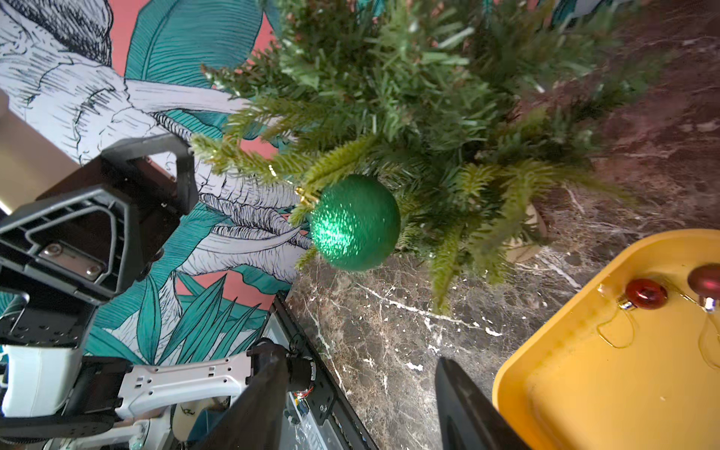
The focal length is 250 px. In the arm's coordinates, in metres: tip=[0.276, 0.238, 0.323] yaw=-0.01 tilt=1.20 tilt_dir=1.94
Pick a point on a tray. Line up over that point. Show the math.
Tray: pixel (583, 394)
Where the gripper would land: (551, 400)
Error right in the picture ≈ 0.030 m
Error up in the picture ≈ 0.004 m
Picture right, in the arm's axes = (cos(yaw), sin(yaw)) = (cos(-0.01), sin(-0.01)) = (1.000, -0.010)
Picture up, in the arm's axes = (-sin(yaw), cos(yaw)) = (0.010, 1.000)
Move = error right * picture right + error up * picture up = 0.030 * (1.000, -0.010) + 0.004 * (0.010, 1.000) = (0.030, 0.004) m
New position = tip + move = (0.276, 0.238) + (0.030, 0.004) = (0.306, 0.242) m
Length of the move = sqrt(0.030^2 + 0.004^2) = 0.030 m
Already lined up (within 0.02 m)? 0.030 >= 0.02, so no
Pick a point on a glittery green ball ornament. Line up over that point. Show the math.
Glittery green ball ornament: pixel (356, 214)
Where the gripper would land: (551, 400)
Error right in the picture ≈ 0.000 m
Error up in the picture ≈ 0.069 m
Picture right, in the arm's axes = (cos(yaw), sin(yaw)) = (cos(-0.01), sin(-0.01)) = (1.000, -0.010)
Picture up, in the arm's axes = (-sin(yaw), cos(yaw)) = (0.010, 1.000)
Move = error right * picture right + error up * picture up = 0.000 * (1.000, -0.010) + 0.069 * (0.010, 1.000) = (0.001, 0.069) m
New position = tip + move = (0.276, 0.238) + (0.001, 0.069) = (0.277, 0.307) m
Length of the move = sqrt(0.001^2 + 0.069^2) = 0.069 m
Already lined up (within 0.02 m)? 0.069 >= 0.02, so no
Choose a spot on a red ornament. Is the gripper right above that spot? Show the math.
Red ornament: pixel (646, 294)
Where the gripper would land: (551, 400)
Error right in the picture ≈ 0.111 m
Error up in the picture ≈ 0.078 m
Picture right, in the arm's axes = (cos(yaw), sin(yaw)) = (cos(-0.01), sin(-0.01)) = (1.000, -0.010)
Picture up, in the arm's axes = (-sin(yaw), cos(yaw)) = (0.010, 1.000)
Move = error right * picture right + error up * picture up = 0.111 * (1.000, -0.010) + 0.078 * (0.010, 1.000) = (0.112, 0.077) m
New position = tip + move = (0.276, 0.238) + (0.112, 0.077) = (0.388, 0.315) m
Length of the move = sqrt(0.112^2 + 0.077^2) = 0.136 m
Lined up (within 0.02 m)? 0.136 >= 0.02, so no
